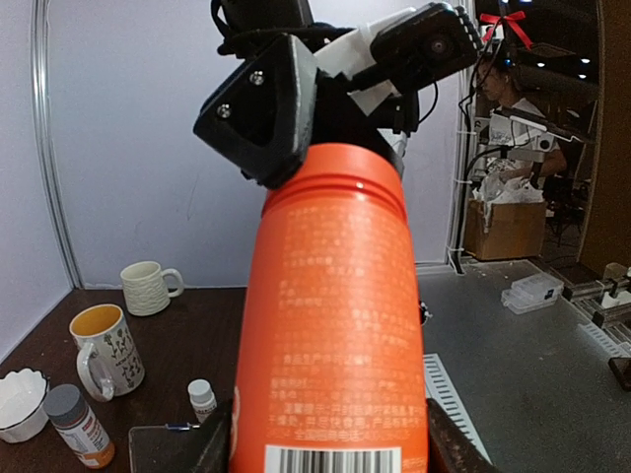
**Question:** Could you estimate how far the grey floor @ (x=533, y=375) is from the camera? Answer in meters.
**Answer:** 0.423 m.

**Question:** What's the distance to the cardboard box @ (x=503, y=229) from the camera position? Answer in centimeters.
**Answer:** 77.4 cm.

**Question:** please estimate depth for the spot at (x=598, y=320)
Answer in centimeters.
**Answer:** 51.1 cm.

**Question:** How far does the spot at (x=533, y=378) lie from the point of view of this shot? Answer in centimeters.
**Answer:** 41.8 cm.

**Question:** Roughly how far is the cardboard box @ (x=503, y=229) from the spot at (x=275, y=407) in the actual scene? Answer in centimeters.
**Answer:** 85.7 cm.

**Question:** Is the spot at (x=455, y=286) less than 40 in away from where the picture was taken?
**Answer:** Yes.

